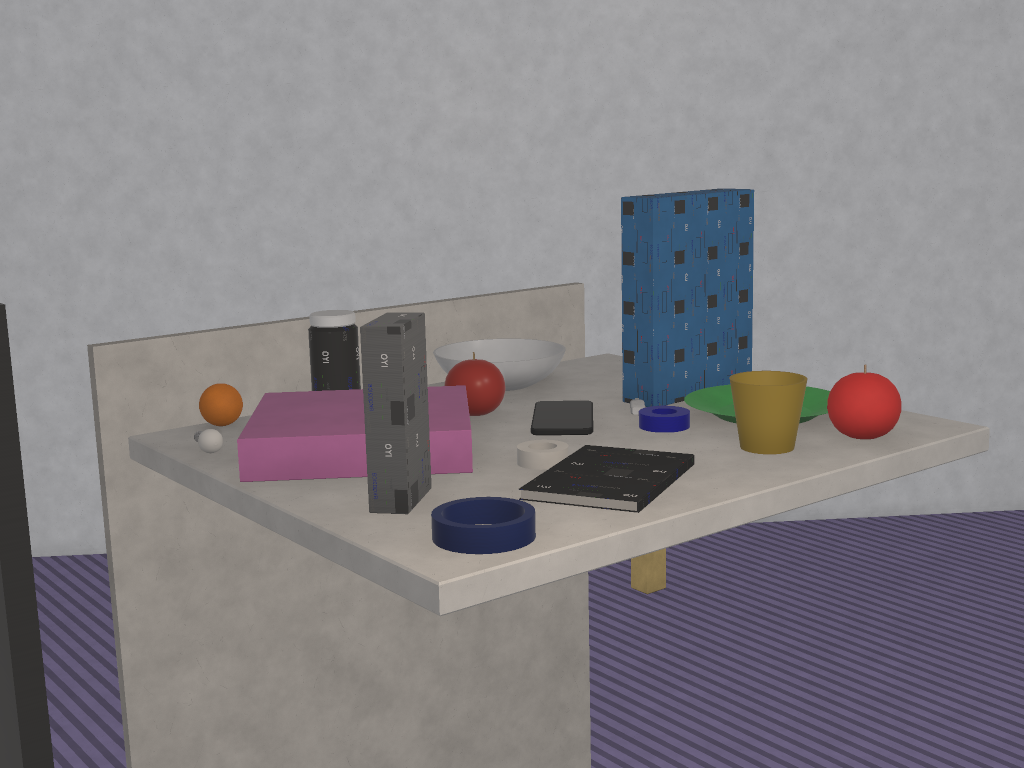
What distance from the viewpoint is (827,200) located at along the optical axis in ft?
12.709

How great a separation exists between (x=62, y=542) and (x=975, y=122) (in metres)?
3.010

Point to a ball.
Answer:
[220, 404]

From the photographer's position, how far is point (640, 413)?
1566 millimetres

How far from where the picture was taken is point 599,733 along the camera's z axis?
8.903 ft

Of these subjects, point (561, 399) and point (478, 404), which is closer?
point (478, 404)

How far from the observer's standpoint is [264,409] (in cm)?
150.9

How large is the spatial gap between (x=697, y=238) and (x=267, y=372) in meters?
0.609

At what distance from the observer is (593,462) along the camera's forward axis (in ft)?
4.531

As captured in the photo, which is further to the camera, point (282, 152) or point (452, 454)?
point (282, 152)

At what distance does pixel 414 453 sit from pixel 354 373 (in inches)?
17.44

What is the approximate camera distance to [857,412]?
1.456m

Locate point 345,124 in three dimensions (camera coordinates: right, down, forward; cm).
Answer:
(-47.8, -74.5, 372.5)

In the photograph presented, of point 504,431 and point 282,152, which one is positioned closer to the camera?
point 504,431

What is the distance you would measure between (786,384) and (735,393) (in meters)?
0.076

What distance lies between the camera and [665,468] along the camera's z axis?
1.351 meters

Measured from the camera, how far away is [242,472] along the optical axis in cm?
138.0

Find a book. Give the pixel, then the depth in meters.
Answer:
(608, 478), 1.320 meters

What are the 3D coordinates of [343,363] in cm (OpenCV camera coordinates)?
(-21.8, -2.7, 168.0)
